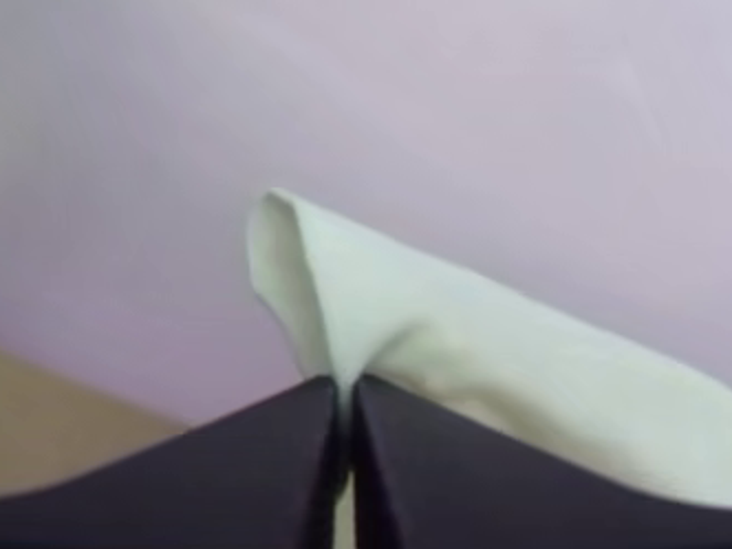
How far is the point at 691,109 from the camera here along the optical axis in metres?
0.500

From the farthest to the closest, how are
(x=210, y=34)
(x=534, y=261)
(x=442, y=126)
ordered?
1. (x=534, y=261)
2. (x=442, y=126)
3. (x=210, y=34)

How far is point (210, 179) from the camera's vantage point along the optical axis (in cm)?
53.5

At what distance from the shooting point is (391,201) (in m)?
0.555

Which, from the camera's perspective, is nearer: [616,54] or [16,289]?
[616,54]

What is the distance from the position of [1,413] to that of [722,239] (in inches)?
22.40

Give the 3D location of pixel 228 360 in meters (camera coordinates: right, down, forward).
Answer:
(-0.125, 0.080, 0.685)

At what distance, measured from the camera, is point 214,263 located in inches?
23.46

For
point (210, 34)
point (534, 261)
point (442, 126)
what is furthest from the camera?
point (534, 261)

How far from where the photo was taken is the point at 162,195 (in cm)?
54.5

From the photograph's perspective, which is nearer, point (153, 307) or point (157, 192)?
point (157, 192)

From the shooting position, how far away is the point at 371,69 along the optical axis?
1.553 feet

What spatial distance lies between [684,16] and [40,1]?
0.417 metres

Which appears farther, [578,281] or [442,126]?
[578,281]

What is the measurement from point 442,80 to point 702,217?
0.256m

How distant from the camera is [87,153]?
1.687 ft

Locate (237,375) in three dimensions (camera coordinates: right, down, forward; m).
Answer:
(-0.120, 0.096, 0.702)

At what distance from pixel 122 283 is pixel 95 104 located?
17.8cm

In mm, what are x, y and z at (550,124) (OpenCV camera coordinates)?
(128, -102, 508)

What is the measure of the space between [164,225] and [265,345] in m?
0.159

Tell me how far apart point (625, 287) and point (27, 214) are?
49.8 centimetres

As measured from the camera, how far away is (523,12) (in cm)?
44.6

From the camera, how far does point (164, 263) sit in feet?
1.952
